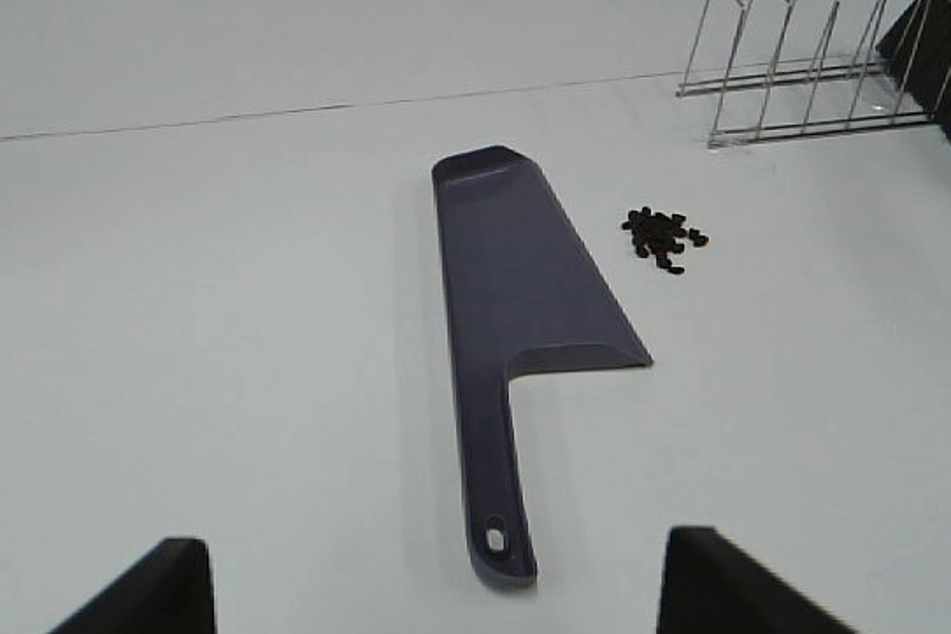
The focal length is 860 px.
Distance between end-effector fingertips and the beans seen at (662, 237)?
roughly 446 millimeters
